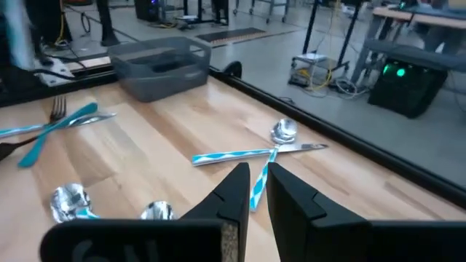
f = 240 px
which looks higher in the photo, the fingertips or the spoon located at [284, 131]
the spoon located at [284, 131]
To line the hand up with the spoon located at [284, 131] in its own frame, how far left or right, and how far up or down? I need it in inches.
right 2.7 inches, then down 3.4 inches
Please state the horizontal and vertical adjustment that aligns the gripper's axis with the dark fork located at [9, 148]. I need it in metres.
left 0.328 metres, then down 0.080 metres
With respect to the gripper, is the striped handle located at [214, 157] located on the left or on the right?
left
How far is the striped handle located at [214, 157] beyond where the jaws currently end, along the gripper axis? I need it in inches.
8.4 inches
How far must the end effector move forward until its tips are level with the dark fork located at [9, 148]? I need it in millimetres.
199 millimetres
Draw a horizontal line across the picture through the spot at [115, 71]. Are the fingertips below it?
yes
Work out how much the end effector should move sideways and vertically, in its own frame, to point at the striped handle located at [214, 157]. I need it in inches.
left 1.7 inches, then down 4.0 inches
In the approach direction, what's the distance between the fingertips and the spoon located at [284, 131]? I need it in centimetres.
28.1 centimetres
